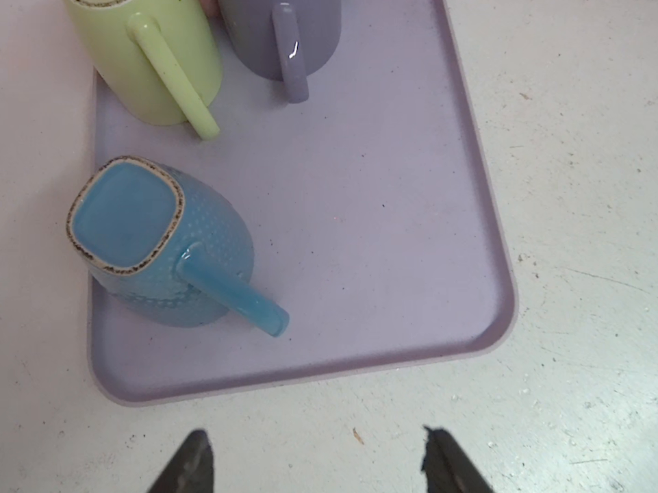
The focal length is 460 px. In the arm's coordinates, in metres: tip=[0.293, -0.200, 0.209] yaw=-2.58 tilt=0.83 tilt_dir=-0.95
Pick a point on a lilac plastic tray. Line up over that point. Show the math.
Lilac plastic tray: pixel (368, 222)
Where the gripper would land: (333, 415)
Gap right in the picture ≈ 0.025 m
Gap up in the picture ≈ 0.112 m
Picture right, in the arm's axes = (cos(yaw), sin(yaw)) = (cos(-2.58), sin(-2.58)) = (-0.846, -0.533)
Picture up, in the arm's axes = (-sin(yaw), cos(yaw)) = (0.533, -0.846)
Move = gap right × picture right + gap up × picture up = 0.025 × (-0.846, -0.533) + 0.112 × (0.533, -0.846) = (0.039, -0.108) m
Target = tip + move = (0.293, -0.200) + (0.039, -0.108) = (0.332, -0.308) m
Length of the move = √(0.039² + (-0.108)²) = 0.115 m
Lined up before the move (within 0.02 m)? 0.115 ≥ 0.02, so no
